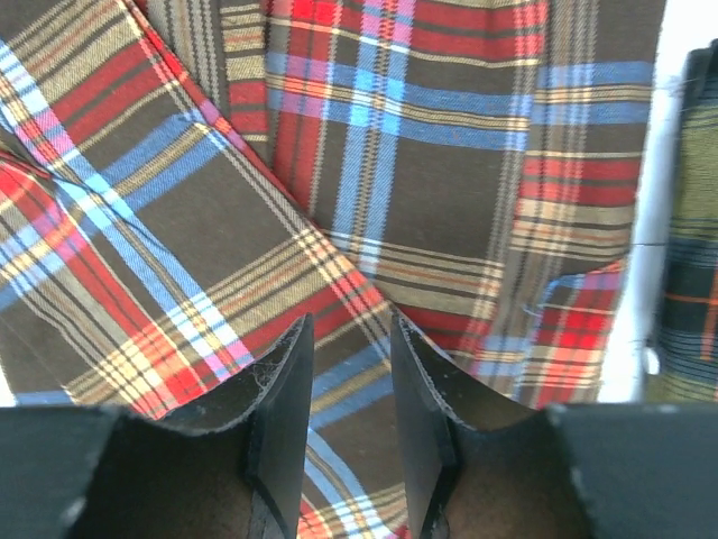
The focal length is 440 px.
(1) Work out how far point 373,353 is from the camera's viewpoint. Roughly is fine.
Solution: 179 mm from the camera.
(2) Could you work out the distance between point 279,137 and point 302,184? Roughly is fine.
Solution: 20 mm or so.
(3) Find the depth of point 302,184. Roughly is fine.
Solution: The camera is 174 mm from point 302,184.
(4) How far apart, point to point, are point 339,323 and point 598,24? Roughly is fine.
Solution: Approximately 148 mm.
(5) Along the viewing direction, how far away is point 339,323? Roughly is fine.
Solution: About 177 mm from the camera.
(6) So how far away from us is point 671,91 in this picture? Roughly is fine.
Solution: That's 185 mm.
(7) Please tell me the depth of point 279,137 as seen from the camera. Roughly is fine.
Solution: Close to 170 mm.
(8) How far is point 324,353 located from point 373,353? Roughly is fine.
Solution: About 20 mm, straight-line.
